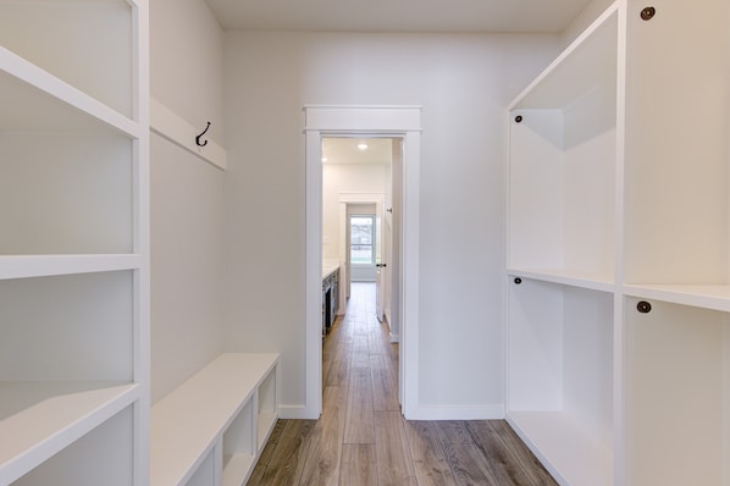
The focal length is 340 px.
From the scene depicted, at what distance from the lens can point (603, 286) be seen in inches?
50.4

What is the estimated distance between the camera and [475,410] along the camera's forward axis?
7.23ft

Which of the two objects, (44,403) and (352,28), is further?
(352,28)

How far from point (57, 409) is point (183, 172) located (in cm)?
124

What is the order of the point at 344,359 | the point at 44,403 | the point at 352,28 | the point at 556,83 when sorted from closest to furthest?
1. the point at 44,403
2. the point at 556,83
3. the point at 352,28
4. the point at 344,359

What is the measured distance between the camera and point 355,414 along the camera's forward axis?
2.24 metres

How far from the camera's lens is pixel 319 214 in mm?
2204

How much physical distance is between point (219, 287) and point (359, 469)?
133 cm

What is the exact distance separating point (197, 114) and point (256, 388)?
1.50m

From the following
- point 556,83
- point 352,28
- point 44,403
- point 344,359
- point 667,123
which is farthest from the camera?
point 344,359

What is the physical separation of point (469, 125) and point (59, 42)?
2027 millimetres

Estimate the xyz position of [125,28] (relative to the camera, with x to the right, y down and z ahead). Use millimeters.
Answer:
(-603, -538, 855)

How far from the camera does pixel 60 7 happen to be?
0.80 meters

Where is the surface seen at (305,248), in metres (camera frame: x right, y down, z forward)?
(-0.39, 0.04, 2.20)

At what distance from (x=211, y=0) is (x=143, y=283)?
185cm

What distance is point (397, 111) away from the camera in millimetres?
2202

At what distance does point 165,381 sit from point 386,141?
4.08m

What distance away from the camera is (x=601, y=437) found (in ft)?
5.88

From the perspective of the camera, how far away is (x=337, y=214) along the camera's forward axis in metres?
5.94

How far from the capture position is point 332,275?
4.73 m

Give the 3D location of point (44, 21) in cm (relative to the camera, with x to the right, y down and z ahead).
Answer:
(-75, -52, 79)

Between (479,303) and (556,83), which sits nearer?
(556,83)

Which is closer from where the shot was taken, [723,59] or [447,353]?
[723,59]
